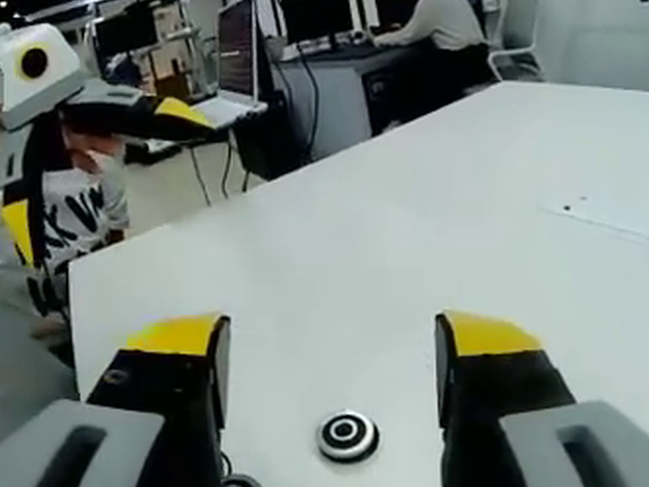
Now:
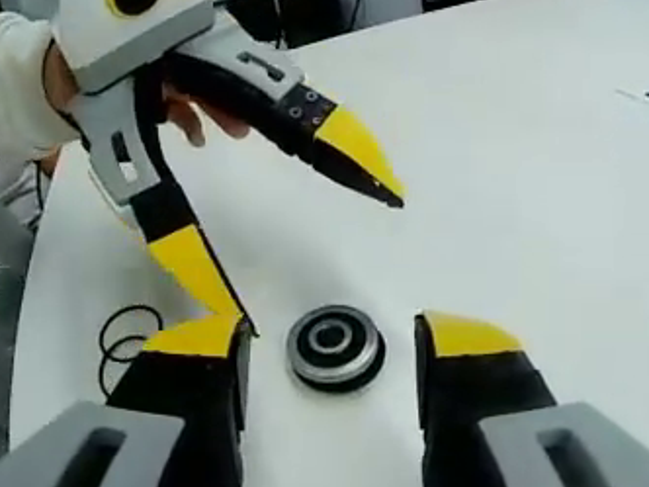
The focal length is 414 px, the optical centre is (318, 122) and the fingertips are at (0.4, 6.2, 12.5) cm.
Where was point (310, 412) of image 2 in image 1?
[332, 479]
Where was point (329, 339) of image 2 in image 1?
[343, 431]
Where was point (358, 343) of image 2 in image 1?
[362, 432]
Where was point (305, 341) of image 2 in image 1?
[328, 433]
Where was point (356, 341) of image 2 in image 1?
[360, 431]
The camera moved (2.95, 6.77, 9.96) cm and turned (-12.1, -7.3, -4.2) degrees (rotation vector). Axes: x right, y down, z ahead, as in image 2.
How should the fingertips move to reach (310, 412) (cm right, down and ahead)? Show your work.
Match in image 1: (332, 479)
Lens distortion: too large to triangulate
Estimated depth ~ 14.8 cm
Right of the camera ~ -0.4 cm
Down from the camera ~ 12.6 cm
From the fingertips = (right, down, depth) - fingertips = (-0.4, 12.6, 14.8) - (0.4, 6.2, 12.5) = (-0.8, 6.4, 2.3) cm
Between the fingers? no
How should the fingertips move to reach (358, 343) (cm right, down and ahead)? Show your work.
Match in image 1: (362, 432)
Lens distortion: noticeable, but triangulation still works here
Corrected for the turn = (362, 432) rotated by (12.1, 7.3, 4.2) degrees = (390, 320)
Disparity in x = 390 - 358 = 32 px
Pixels from centre = 390 - 318 = 72 px
Depth = (focal length * move right - pixels from centre * move ahead) / disparity = (414 * 2.95 - 72 * 9.96) / 32 = (1221.3 - 717.12) / 32 = 504.18 / 32 = 15.8 cm
Right of the camera ~ 1.7 cm
Down from the camera ~ 9.4 cm
From the fingertips = (right, down, depth) - fingertips = (1.7, 9.4, 15.8) - (0.4, 6.2, 12.5) = (1.3, 3.2, 3.3) cm
Between the fingers? no
